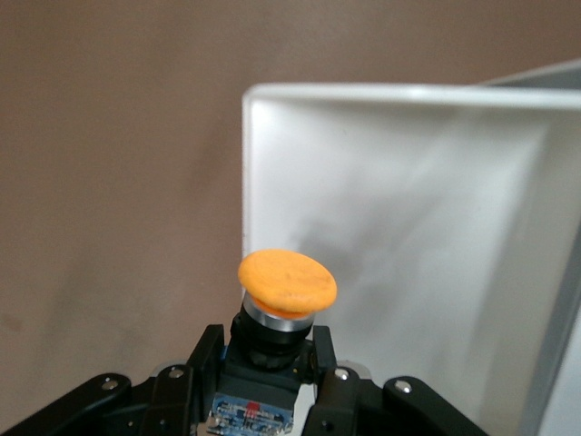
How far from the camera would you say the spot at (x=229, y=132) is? ~40.5 cm.
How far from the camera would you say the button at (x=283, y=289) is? ~12.7 cm.
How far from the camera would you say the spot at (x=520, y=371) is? ~18.5 cm.
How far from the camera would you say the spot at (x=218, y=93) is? ~39.3 cm.
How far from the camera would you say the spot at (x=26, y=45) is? ~39.6 cm.
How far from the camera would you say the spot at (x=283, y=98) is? ~18.3 cm.
